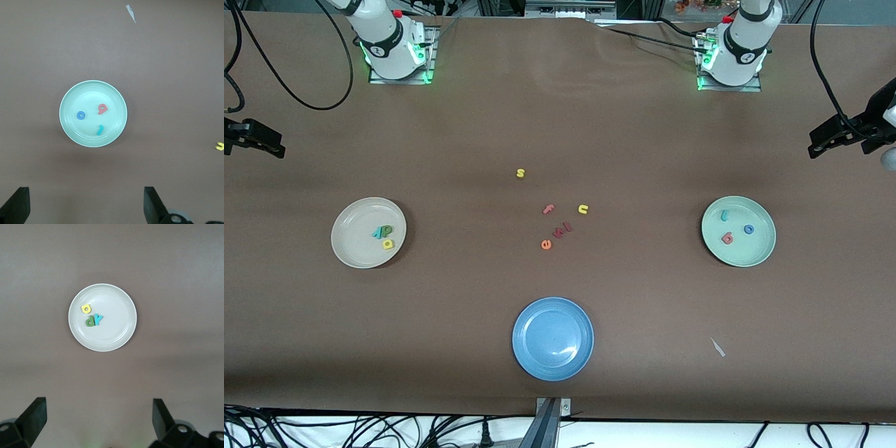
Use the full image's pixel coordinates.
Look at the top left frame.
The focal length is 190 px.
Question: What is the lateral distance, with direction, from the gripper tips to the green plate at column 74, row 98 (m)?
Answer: left 0.065

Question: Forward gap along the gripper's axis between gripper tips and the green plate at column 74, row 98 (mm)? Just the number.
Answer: 418

